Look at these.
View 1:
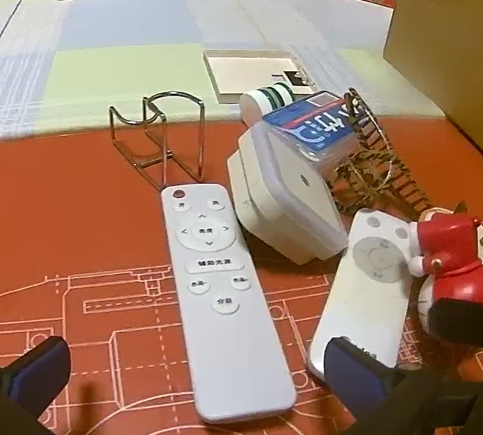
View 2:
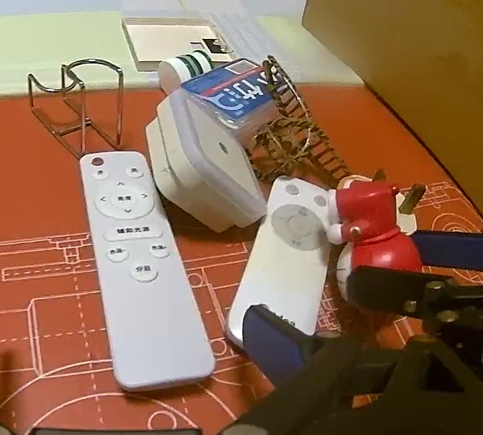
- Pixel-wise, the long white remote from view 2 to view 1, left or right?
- right
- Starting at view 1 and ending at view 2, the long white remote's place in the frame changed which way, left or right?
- left
